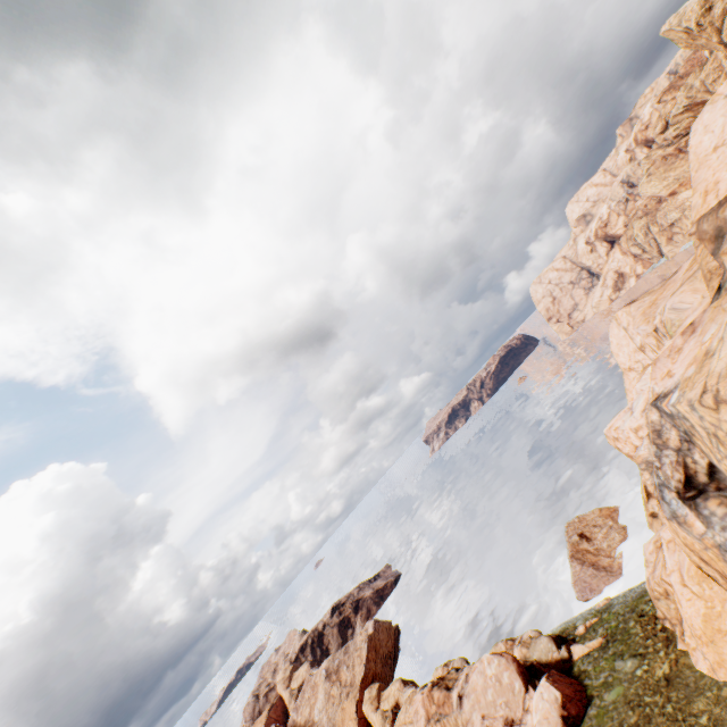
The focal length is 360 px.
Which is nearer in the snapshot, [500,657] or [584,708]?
[584,708]

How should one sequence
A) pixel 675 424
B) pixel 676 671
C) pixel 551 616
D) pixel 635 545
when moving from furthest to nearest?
pixel 551 616, pixel 635 545, pixel 676 671, pixel 675 424

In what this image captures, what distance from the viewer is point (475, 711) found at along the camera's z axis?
109ft

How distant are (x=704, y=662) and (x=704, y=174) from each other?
34.9 meters

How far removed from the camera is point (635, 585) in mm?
38500

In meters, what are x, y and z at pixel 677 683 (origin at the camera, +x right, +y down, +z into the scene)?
(21.06, 21.44, 24.38)

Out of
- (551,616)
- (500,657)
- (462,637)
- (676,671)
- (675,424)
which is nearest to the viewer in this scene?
(675,424)

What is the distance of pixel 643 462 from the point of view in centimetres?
1817

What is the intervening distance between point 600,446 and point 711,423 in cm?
6539

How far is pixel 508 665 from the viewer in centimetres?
3447

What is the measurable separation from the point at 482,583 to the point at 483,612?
7421 millimetres

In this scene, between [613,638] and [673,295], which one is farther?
[613,638]

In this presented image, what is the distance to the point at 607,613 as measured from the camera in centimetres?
3734

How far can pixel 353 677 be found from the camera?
66.8m

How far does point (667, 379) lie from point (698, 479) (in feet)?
12.8

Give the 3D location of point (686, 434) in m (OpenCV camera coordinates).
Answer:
(12.17, 2.67, 13.69)

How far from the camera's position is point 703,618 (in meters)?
23.1

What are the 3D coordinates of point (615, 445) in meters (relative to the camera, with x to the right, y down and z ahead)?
(16.00, 5.24, 23.11)

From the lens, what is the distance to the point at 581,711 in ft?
93.2

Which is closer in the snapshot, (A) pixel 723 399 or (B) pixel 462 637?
(A) pixel 723 399

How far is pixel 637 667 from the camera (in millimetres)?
28078

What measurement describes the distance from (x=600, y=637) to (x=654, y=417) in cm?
3198

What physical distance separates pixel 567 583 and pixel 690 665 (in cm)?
2420
